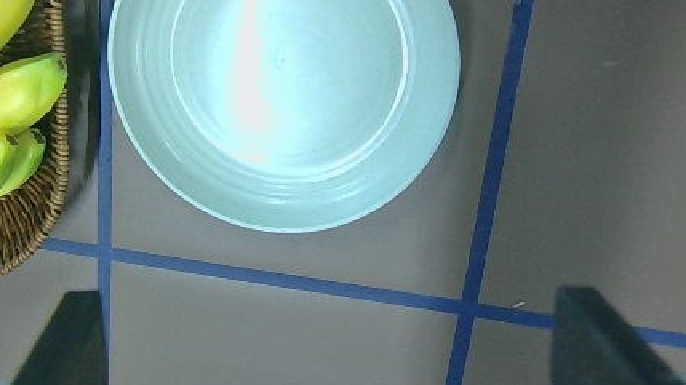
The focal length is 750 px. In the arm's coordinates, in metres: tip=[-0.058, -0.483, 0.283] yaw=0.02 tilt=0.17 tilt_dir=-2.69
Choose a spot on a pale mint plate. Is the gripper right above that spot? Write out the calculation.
Pale mint plate: at (283, 45)
Where the gripper would land: (377, 58)
Offset right in the image ≈ -0.053 m
Offset up in the image ≈ 0.007 m
Image right, in the arm's axes = (cos(yaw), sin(yaw)) = (cos(0.02), sin(0.02)) = (1.000, 0.020)
Image up, in the arm's axes = (-sin(yaw), cos(yaw)) = (-0.020, 1.000)
Move = offset right × image right + offset up × image up = -0.053 × (1.000, 0.020) + 0.007 × (-0.020, 1.000) = (-0.053, 0.006) m
Goal = tip + move = (-0.058, -0.483) + (-0.053, 0.006) = (-0.111, -0.477) m
Length of the move = √((-0.053)² + 0.006²) = 0.053 m
Lined up (within 0.02 m)? 0.053 ≥ 0.02, so no
